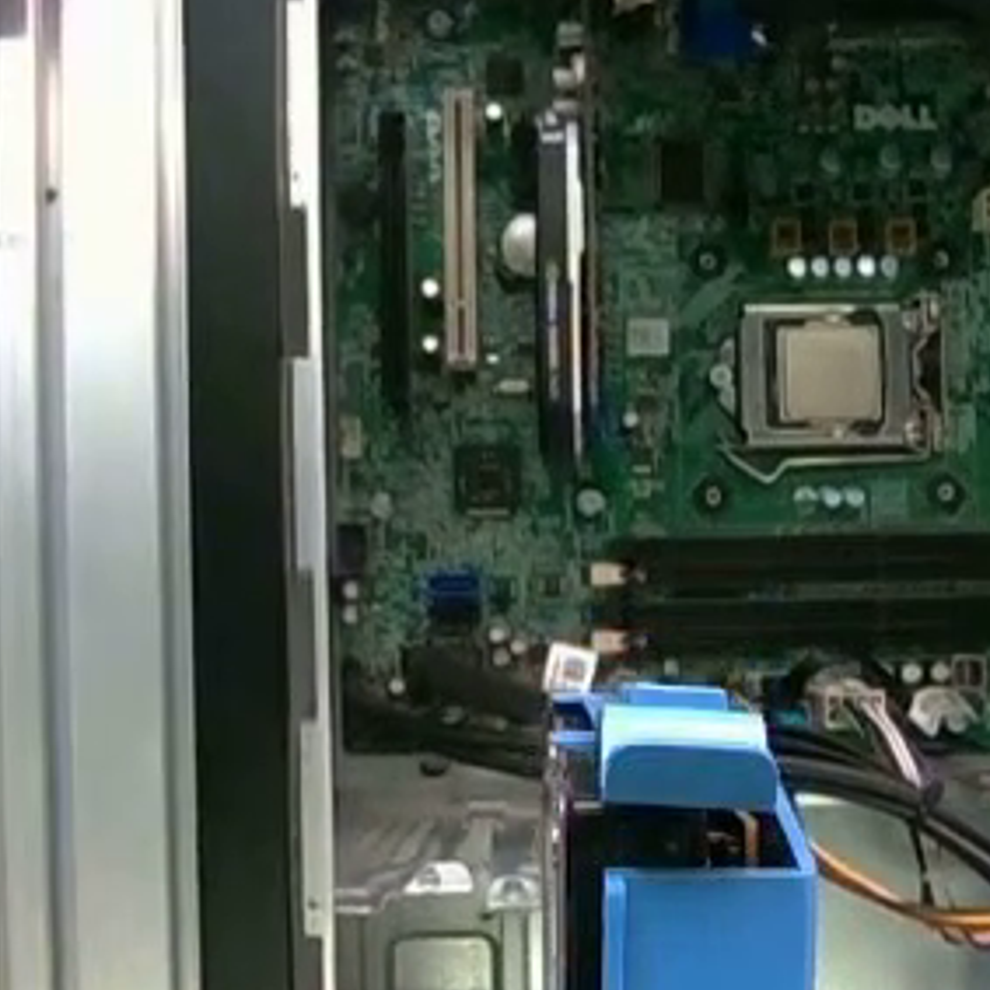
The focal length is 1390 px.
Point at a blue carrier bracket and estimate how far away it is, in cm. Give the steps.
Position in the image: (708, 946)
Opposite edges: (603, 916), (816, 912)
Span in pixels = √((816 − 603)² + (916 − 912)²) = 213 px
Real span ≈ 2.0 cm
Depth = focal length × real span / span in pixels = 1390 × 2.0 / 213 = 13.1 cm
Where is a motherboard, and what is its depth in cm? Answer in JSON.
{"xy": [715, 393], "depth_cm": 43.8}
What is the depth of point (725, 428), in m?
0.438
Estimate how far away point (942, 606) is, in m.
0.435
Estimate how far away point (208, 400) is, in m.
0.281
